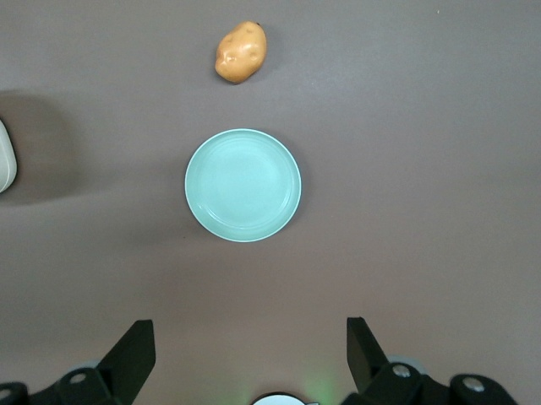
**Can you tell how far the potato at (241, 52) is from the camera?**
0.475 metres.

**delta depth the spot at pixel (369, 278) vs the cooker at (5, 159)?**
0.118 metres.

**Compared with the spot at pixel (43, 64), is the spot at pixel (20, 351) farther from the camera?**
Yep.

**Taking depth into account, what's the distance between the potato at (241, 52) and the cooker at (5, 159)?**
0.414 metres.

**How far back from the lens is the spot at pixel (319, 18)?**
0.513 metres.

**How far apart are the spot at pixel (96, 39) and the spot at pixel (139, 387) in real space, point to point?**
0.559 metres.

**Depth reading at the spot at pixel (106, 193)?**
0.574 metres.

